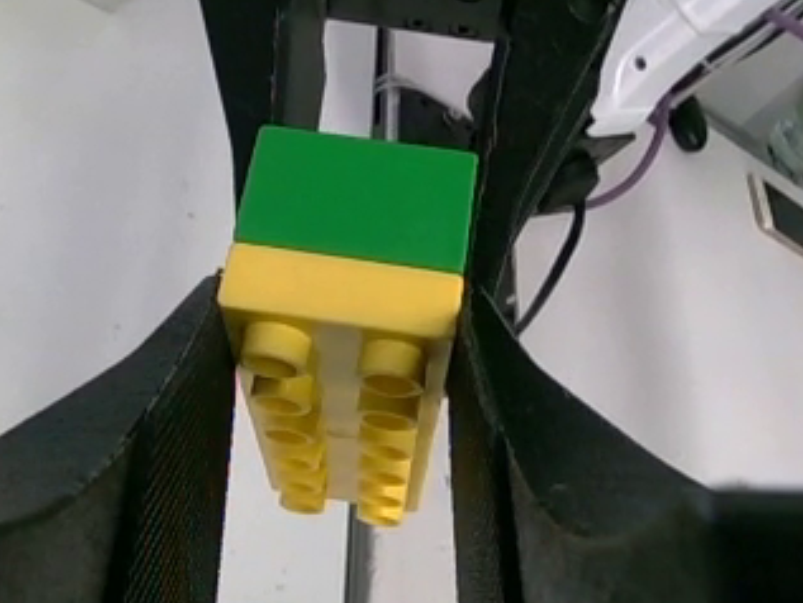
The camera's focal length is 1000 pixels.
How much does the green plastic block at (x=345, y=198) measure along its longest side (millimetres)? ~31 mm.
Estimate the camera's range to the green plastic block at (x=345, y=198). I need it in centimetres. ~13.6 cm.
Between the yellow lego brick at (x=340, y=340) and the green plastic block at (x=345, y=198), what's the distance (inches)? ~0.8 in.
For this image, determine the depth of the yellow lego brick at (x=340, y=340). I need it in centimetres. ~13.2 cm.
